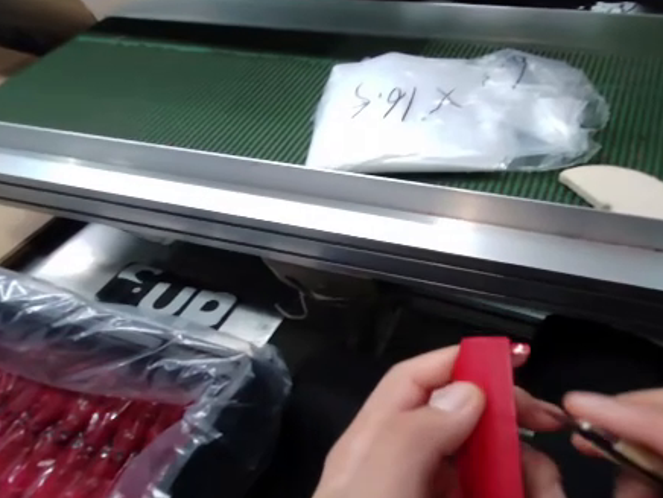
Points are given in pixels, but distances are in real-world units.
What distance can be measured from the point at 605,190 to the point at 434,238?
0.129 m

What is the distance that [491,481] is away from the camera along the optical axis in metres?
0.141

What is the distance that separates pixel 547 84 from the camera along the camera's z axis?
1.265 feet

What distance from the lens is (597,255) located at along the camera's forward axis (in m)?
0.291

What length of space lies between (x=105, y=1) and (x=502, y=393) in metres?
0.751

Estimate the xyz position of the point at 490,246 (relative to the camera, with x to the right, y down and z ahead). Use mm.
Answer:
(109, -2, 317)

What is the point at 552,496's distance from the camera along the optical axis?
0.146 meters

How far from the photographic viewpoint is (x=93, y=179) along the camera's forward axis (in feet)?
1.491

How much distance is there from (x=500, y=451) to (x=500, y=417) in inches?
0.51

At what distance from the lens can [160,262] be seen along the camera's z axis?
26.18 inches

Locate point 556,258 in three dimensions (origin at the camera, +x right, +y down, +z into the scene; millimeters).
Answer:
(147, 8, 297)

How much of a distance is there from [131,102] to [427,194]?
1.182 ft

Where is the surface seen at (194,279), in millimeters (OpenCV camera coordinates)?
(-166, 51, 639)

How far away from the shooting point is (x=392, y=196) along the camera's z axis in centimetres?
35.2

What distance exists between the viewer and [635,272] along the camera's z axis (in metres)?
0.278

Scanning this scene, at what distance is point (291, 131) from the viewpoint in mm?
451
